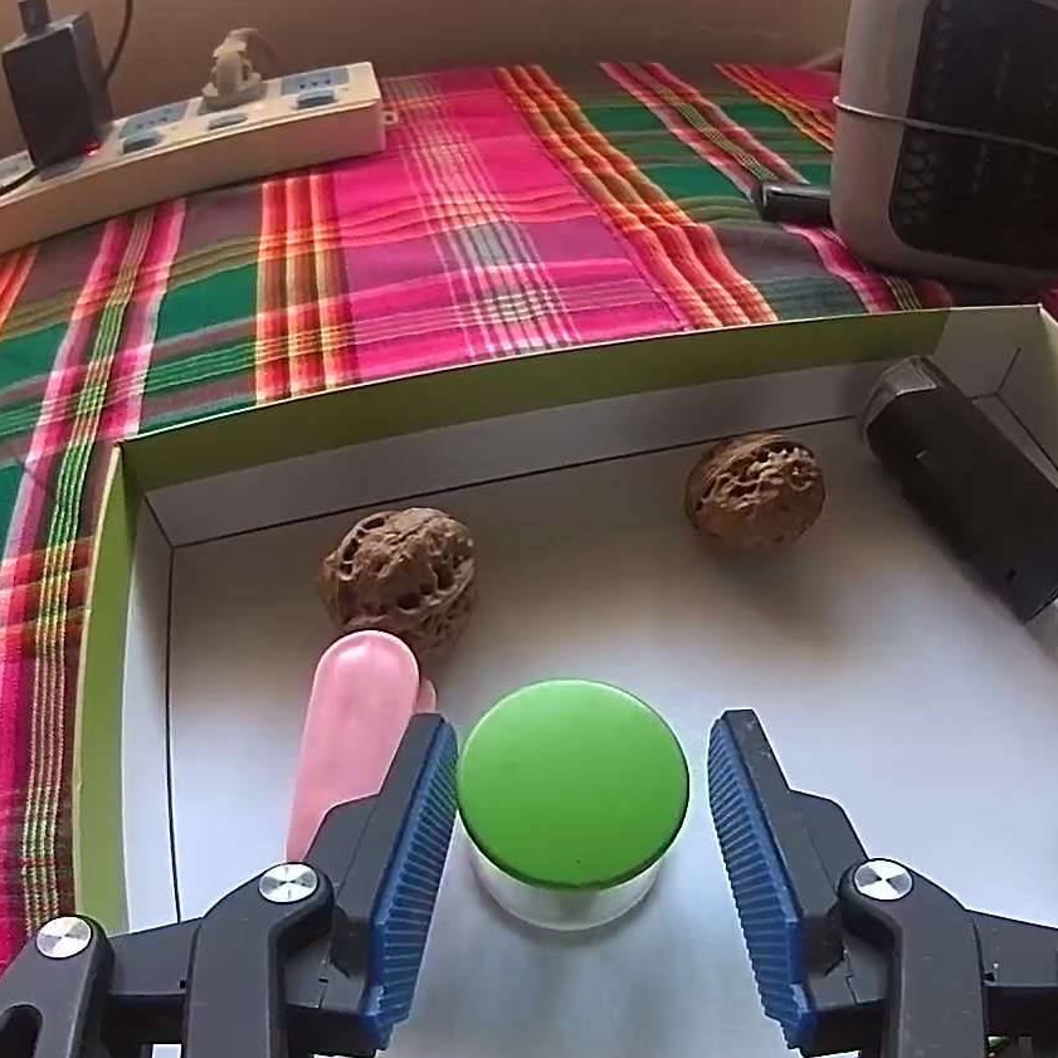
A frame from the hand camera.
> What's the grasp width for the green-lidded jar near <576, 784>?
3.3 cm
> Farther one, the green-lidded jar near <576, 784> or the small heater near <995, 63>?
The small heater
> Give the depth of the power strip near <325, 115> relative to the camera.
28.5 cm
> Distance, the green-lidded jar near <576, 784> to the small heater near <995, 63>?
24.3 cm
